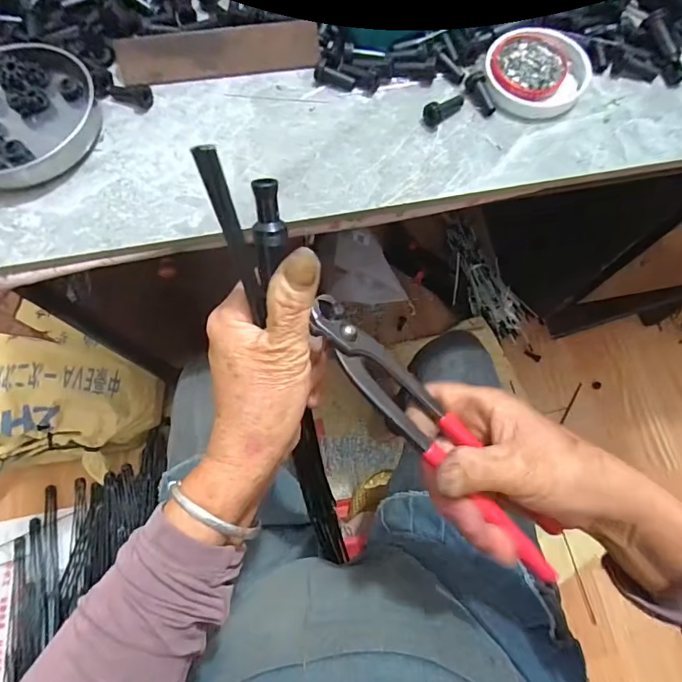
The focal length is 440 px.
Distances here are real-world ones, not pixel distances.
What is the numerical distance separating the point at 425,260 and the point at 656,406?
0.697m

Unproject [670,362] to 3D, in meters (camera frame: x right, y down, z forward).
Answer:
(0.848, 0.054, 1.128)

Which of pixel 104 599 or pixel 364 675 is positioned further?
pixel 364 675

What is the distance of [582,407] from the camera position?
3.622 feet

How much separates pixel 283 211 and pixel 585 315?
3.314 feet

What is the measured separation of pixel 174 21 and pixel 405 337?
864 mm

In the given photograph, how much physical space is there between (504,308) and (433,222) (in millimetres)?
319

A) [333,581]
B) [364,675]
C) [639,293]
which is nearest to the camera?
[364,675]

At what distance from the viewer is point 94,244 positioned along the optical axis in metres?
0.359

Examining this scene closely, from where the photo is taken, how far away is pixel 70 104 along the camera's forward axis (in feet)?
1.368

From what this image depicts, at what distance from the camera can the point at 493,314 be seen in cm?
111.5

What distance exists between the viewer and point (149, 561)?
225mm

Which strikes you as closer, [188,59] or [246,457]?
[246,457]

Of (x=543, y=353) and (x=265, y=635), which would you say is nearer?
(x=265, y=635)

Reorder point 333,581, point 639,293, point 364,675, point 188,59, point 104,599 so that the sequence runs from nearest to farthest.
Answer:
point 104,599 → point 364,675 → point 333,581 → point 188,59 → point 639,293

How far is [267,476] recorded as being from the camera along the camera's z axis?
0.784ft

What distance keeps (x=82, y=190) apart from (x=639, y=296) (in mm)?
1224

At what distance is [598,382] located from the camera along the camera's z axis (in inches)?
43.84

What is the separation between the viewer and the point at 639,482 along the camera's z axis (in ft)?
0.786

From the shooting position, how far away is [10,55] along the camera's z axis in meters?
0.396

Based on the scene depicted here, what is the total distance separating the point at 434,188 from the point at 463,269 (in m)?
0.829

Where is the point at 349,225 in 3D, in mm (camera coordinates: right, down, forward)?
(8, -100, 381)

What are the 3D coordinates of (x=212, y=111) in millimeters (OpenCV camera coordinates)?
(-118, -211, 405)
